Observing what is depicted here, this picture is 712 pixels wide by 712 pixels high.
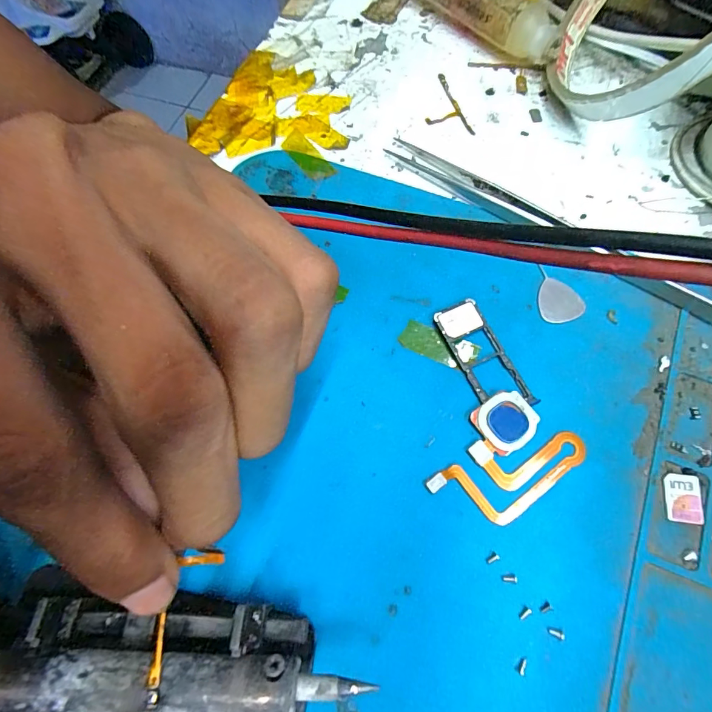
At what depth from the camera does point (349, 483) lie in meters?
0.12

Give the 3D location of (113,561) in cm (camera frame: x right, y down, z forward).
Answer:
(-4.4, 3.7, 7.5)

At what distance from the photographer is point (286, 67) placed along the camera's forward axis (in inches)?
7.33

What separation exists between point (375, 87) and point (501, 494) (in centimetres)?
16.9

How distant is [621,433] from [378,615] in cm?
8.5

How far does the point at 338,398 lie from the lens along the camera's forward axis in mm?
127

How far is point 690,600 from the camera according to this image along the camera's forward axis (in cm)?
10.4

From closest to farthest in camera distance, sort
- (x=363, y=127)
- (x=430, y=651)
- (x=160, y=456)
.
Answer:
1. (x=160, y=456)
2. (x=430, y=651)
3. (x=363, y=127)

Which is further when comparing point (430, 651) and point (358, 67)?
point (358, 67)

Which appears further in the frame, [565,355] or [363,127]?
[363,127]

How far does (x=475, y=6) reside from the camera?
0.546 ft

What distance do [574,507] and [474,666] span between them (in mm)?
48

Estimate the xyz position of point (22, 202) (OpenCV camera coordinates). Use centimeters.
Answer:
(-5.1, -2.3, 6.3)

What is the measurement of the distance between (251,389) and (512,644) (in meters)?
0.09

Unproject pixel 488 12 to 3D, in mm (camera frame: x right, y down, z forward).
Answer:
(53, -138, 167)

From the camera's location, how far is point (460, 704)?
9.9 centimetres

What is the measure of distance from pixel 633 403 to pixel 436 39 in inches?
6.86

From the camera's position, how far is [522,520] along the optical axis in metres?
0.11

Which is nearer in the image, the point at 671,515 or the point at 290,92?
the point at 671,515

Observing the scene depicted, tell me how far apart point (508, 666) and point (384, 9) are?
26.0 centimetres

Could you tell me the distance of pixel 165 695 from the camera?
3.31 inches

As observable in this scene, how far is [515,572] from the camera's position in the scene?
10.8cm

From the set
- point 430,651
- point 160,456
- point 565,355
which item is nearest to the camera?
point 160,456
